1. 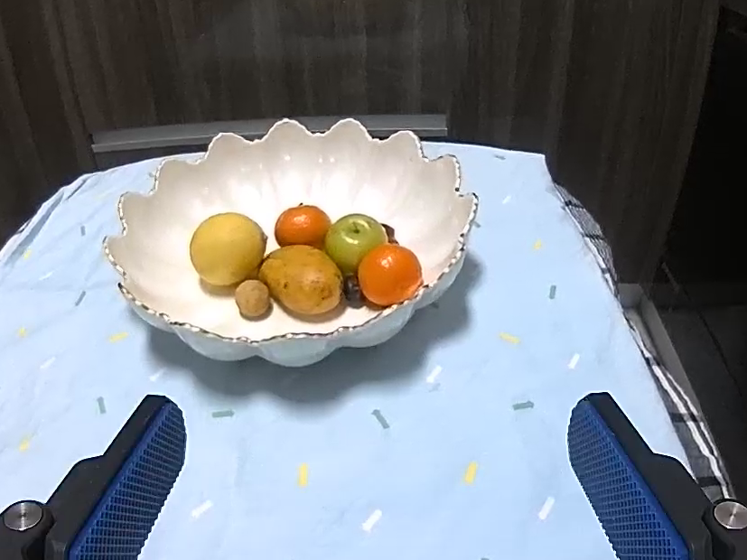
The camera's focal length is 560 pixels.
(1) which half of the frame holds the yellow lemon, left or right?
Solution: left
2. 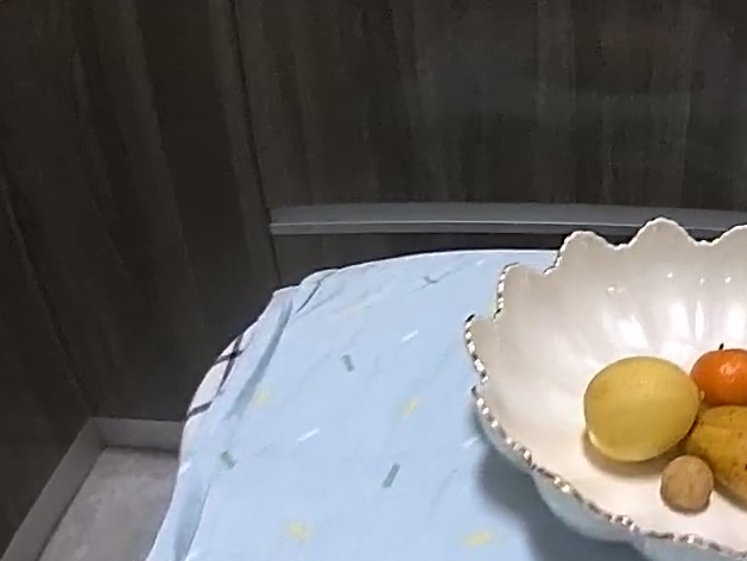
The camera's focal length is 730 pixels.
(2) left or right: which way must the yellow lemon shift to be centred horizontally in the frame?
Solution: left
